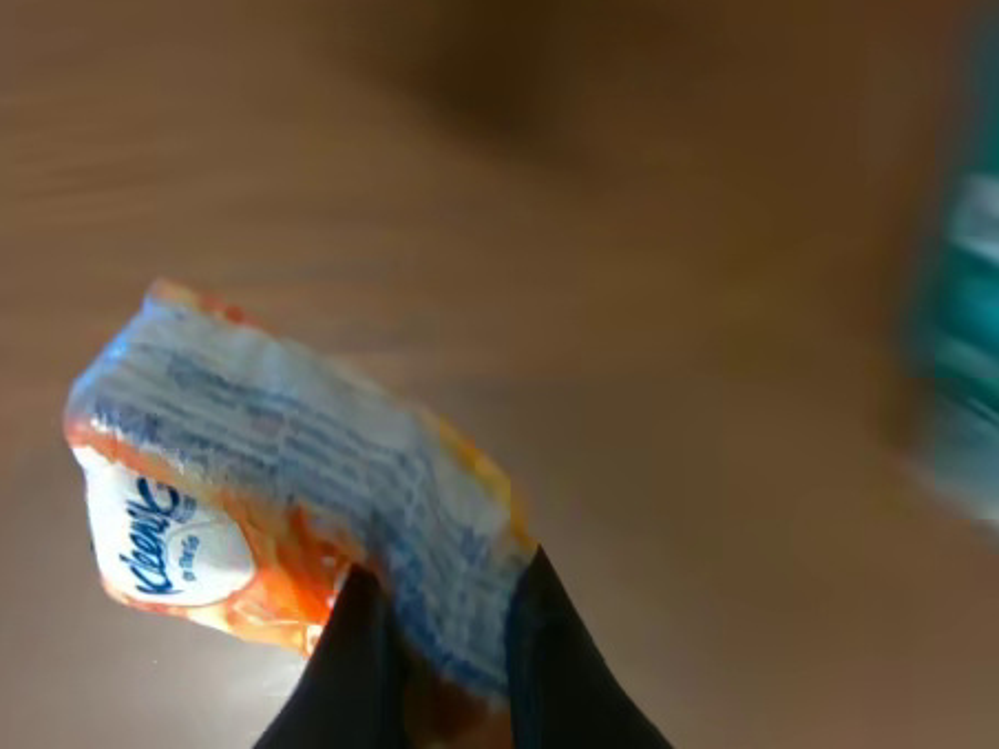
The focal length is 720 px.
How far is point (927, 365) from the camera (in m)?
0.28
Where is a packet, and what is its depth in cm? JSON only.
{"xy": [275, 476], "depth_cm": 8.5}
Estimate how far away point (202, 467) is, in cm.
8.5
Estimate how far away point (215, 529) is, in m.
0.09
